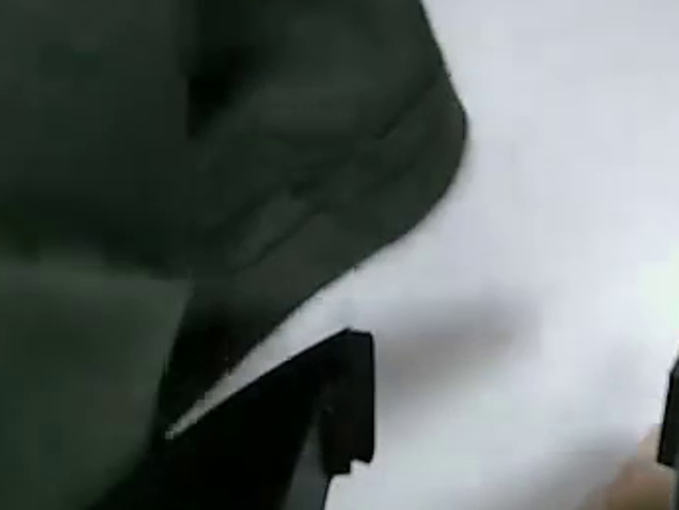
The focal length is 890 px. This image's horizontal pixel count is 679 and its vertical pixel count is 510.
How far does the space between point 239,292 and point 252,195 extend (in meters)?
0.02

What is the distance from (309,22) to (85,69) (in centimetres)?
2.9

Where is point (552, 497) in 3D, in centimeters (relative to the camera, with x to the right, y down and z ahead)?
(4.2, 4.8, 17.4)

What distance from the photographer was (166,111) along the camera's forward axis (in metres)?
0.12

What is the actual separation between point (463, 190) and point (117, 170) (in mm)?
50

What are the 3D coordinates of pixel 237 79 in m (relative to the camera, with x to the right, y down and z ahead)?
(-0.014, -0.024, 0.121)

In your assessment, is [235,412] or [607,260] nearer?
[235,412]

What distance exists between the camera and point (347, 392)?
12.5 centimetres

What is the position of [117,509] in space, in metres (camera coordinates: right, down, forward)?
(-0.023, 0.027, 0.097)

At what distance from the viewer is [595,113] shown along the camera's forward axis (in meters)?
0.13

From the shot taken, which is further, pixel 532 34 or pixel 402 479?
pixel 402 479

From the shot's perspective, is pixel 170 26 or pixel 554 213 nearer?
pixel 170 26

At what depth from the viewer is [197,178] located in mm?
128

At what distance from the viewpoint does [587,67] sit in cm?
12.6

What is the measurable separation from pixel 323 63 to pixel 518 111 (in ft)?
0.10

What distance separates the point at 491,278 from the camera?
14.5cm

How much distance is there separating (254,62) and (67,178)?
30 millimetres

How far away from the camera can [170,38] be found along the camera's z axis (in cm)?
11.5

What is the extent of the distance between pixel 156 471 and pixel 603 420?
9.3 centimetres

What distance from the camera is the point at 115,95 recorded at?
117 mm

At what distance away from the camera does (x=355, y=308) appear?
0.14 metres
